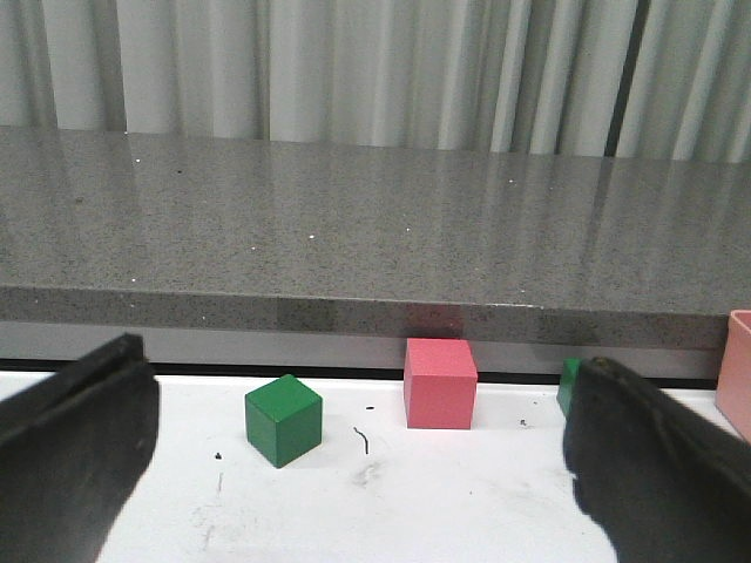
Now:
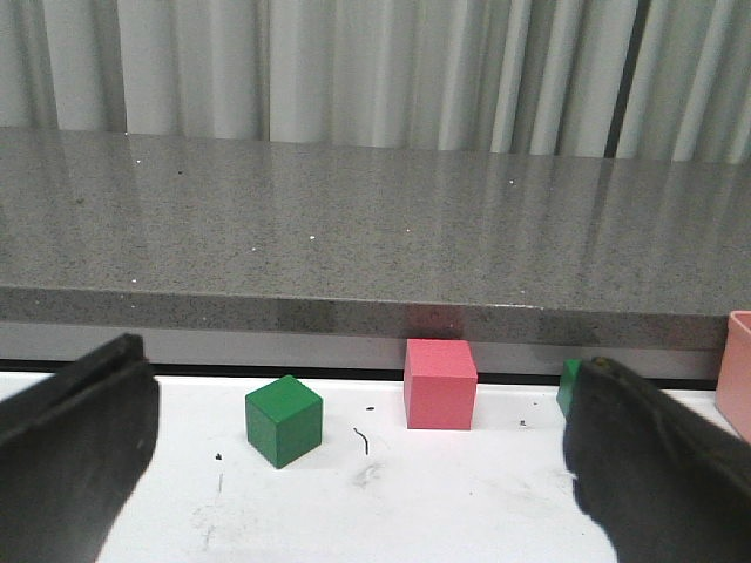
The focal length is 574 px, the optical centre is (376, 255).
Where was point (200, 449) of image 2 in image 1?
[199, 449]
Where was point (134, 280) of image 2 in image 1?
[133, 280]
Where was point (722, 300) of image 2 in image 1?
[722, 299]
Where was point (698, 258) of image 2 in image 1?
[698, 257]
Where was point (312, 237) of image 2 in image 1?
[312, 236]
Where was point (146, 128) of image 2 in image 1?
[145, 127]
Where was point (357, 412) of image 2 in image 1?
[357, 411]
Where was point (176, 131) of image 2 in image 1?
[175, 131]
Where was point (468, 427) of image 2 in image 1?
[468, 426]
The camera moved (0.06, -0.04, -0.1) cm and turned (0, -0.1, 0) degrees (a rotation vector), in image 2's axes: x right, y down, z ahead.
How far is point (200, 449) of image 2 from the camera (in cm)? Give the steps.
In image 1: (199, 449)
Lens distortion: small
With the camera's turn undone = (199, 449) rotated by (0, 0.1, 0) degrees = (200, 449)
Disparity in x = 200 - 200 = 0 px, too small to triangulate
Depth by eye ~ 49.8 cm
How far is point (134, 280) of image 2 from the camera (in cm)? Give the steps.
In image 1: (133, 280)
Lens distortion: small
With the camera's turn undone = (133, 280) rotated by (0, 0.1, 0) degrees = (134, 280)
Disparity in x = 134 - 134 = 0 px, too small to triangulate
Depth by eye ~ 57.0 cm
